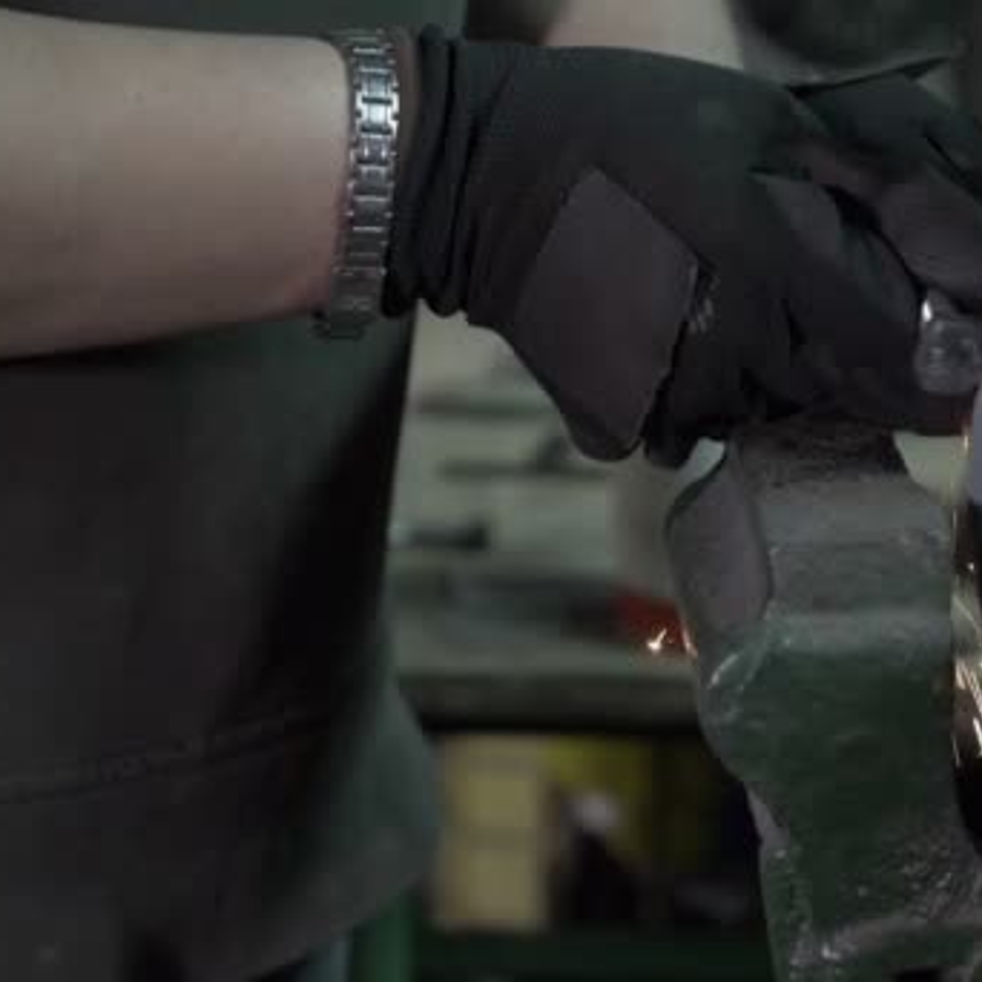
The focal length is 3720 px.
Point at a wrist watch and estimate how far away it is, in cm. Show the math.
Location: (366, 185)
Endpoints: (351, 337), (377, 33)
Apparent span = sqrt((377 - 351)**2 + (337 - 33)**2) = 305 px
True span ~ 7.1 cm
Depth = focal length * true span / apparent span = 3720 * 7.1 / 305 = 86.6 cm
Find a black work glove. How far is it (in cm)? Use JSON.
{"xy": [681, 239], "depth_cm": 84.2}
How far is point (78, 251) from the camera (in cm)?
84.5
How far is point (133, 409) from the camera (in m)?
0.95
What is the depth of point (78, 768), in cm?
97.8
